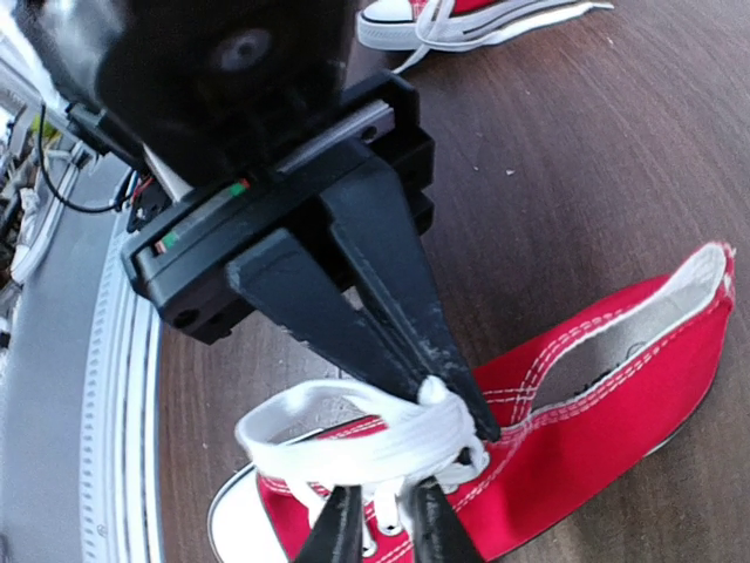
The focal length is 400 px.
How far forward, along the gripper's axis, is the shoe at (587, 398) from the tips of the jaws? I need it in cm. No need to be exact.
3 centimetres.
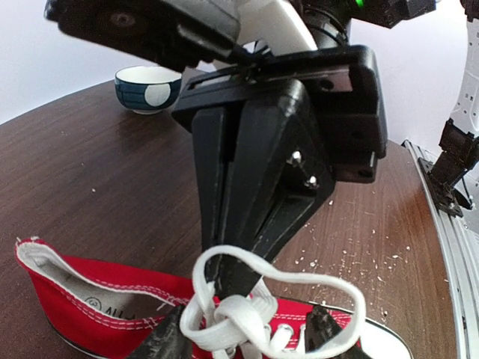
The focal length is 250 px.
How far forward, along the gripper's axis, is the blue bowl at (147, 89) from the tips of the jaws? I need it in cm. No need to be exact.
29 centimetres.
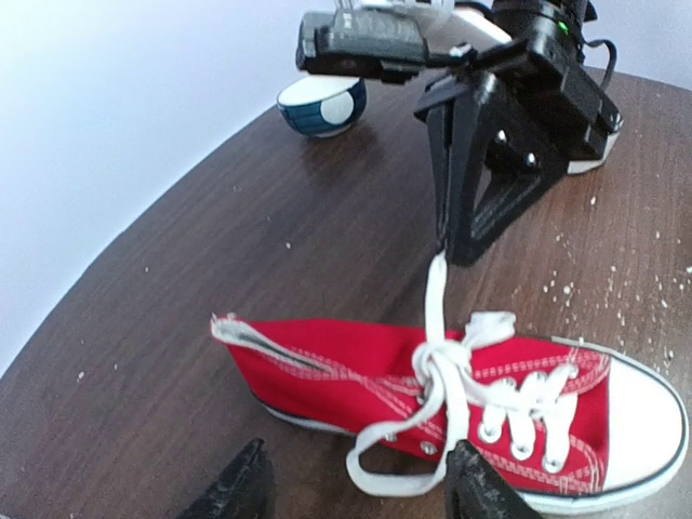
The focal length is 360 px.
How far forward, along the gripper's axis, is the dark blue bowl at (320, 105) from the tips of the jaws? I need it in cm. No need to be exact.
36 centimetres.
